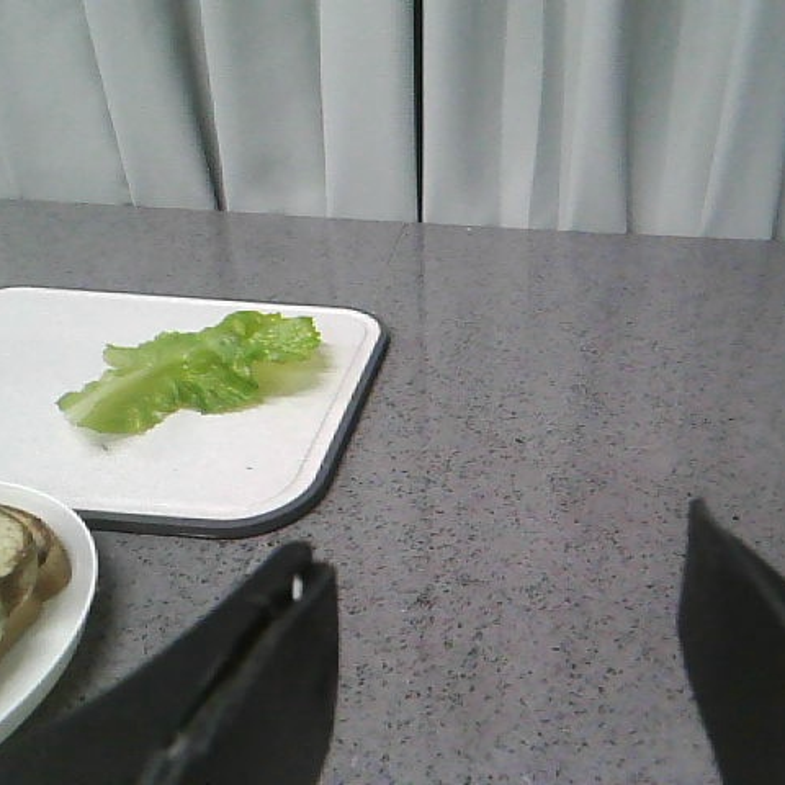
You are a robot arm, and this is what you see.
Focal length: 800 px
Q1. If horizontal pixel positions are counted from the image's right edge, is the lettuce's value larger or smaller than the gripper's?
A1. larger

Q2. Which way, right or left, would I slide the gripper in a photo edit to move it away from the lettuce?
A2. right

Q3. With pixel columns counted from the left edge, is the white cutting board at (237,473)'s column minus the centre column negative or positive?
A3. negative

